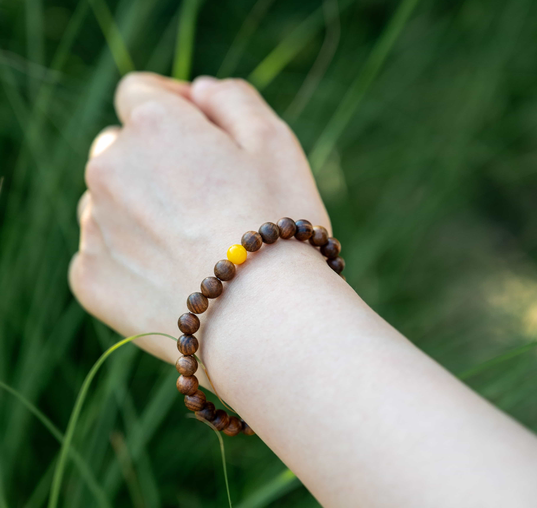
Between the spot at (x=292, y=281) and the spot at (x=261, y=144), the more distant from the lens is the spot at (x=261, y=144).
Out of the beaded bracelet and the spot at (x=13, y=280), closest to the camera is the beaded bracelet.
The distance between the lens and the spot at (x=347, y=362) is 21 centimetres.
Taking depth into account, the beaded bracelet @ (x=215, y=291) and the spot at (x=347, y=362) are 5 centimetres apart.
